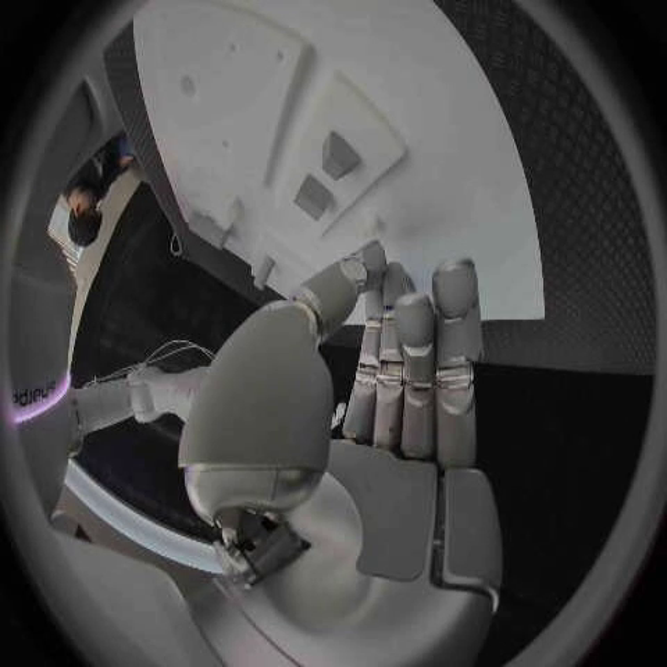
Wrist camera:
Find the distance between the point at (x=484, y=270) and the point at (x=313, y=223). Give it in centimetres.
15.2 cm
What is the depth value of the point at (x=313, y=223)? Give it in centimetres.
16.1 cm
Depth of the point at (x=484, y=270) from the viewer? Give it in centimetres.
11.8 cm
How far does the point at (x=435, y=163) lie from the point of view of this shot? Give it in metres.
0.079 m
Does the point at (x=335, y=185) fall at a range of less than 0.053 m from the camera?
no
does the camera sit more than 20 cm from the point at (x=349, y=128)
no
